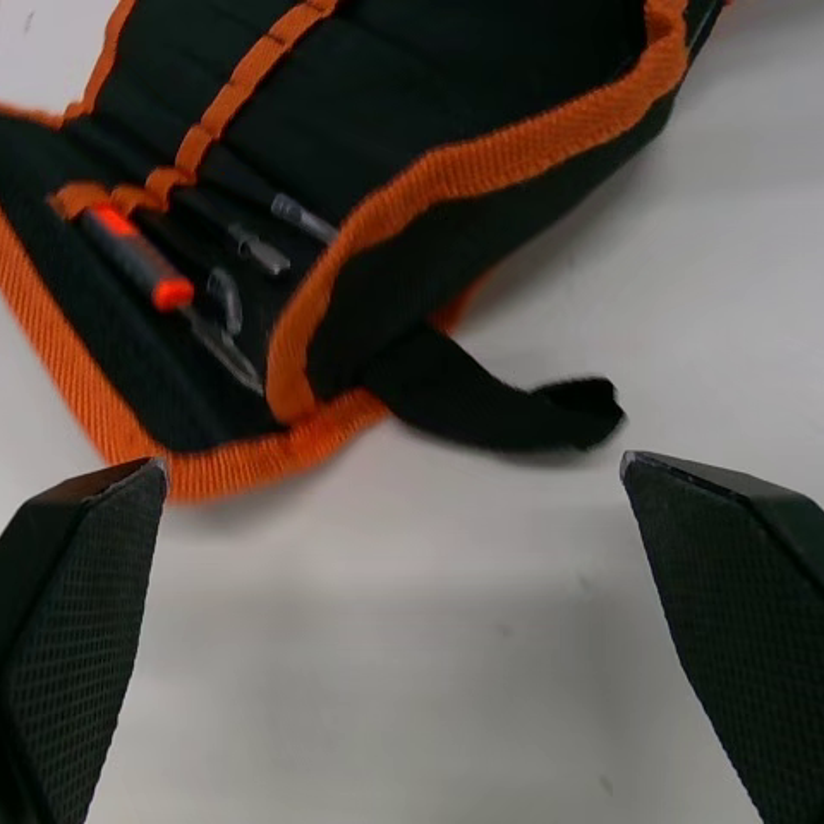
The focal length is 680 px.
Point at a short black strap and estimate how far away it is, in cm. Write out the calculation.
Position in the image: (519, 407)
Opposite edges: (373, 365), (610, 434)
Size in pixels = √((610 − 373)² + (434 − 365)²) = 247 px
True size ≈ 4.9 cm
Depth = focal length × true size ÷ size in pixels = 680 × 4.9 ÷ 247 = 13.5 cm
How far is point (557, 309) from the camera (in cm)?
14.6
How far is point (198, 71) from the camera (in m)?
0.203
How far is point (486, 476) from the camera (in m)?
0.138
